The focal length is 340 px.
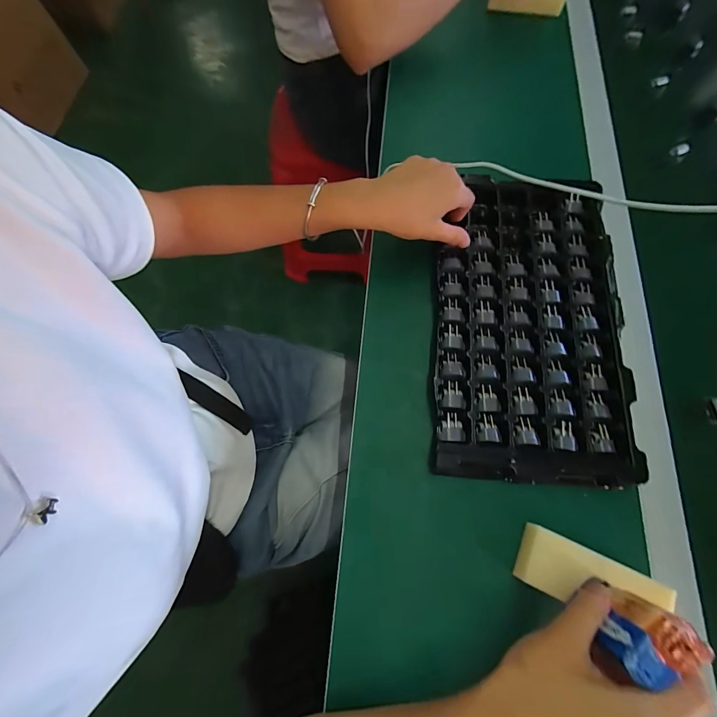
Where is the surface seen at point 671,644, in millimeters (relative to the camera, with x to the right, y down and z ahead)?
(204, 186, 220)

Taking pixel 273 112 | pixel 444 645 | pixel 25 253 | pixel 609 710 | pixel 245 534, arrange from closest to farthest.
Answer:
pixel 25 253 < pixel 609 710 < pixel 444 645 < pixel 245 534 < pixel 273 112

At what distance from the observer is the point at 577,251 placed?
409mm

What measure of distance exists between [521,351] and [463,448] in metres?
0.128

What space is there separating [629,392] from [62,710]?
49.0 cm

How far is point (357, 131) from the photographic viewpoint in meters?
0.811

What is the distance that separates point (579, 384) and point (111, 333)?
0.420 m

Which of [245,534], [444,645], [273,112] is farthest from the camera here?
[273,112]

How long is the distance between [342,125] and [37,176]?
2.573 feet

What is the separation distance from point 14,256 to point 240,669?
0.836m

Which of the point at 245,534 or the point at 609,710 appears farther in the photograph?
the point at 245,534

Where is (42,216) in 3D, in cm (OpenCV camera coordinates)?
(-17.0, -7.6, 18.2)

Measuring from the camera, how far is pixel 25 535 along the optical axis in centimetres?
17.3

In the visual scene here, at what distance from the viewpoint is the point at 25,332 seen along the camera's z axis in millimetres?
178

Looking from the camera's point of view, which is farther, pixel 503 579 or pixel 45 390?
pixel 503 579

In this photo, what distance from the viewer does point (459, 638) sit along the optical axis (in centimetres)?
30.9

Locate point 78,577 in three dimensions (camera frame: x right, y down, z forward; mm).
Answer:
(-158, 123, 191)

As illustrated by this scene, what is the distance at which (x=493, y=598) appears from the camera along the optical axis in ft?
1.048

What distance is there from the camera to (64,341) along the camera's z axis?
0.197 meters

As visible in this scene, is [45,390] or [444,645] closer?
[45,390]

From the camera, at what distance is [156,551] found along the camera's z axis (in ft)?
0.793

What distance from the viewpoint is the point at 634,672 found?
21.8cm

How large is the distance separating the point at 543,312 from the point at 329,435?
1.050ft
